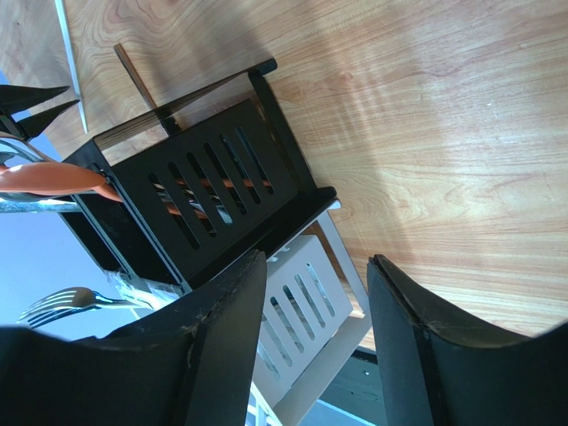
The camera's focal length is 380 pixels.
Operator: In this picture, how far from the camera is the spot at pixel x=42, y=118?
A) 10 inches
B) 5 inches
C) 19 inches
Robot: C
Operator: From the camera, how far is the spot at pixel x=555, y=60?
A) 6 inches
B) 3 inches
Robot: A
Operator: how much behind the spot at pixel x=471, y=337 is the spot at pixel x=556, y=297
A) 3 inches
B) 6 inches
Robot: B
